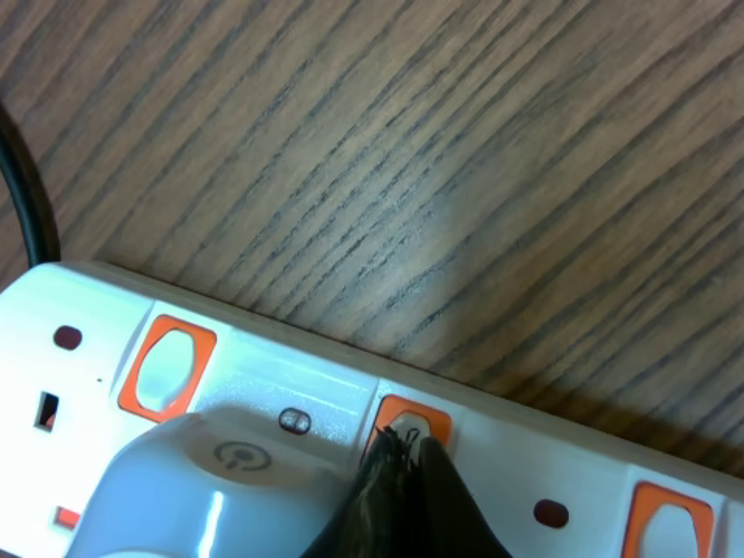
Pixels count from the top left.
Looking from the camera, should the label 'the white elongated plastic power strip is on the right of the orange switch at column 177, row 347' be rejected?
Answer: yes
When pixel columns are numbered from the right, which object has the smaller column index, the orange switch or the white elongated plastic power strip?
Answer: the orange switch
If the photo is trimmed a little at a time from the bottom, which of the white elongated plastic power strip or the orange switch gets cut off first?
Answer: the white elongated plastic power strip
